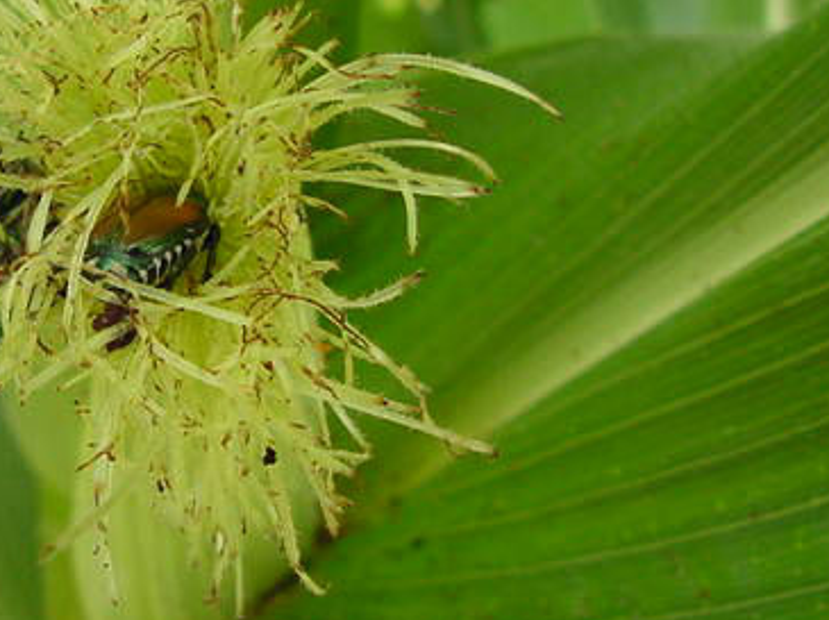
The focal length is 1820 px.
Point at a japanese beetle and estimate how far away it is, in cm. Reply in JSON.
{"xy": [151, 250], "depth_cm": 12.7}
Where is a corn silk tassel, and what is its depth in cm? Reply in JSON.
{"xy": [116, 141], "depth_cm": 12.9}
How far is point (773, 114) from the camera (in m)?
0.146
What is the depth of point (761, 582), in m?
0.151
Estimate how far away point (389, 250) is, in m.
0.164
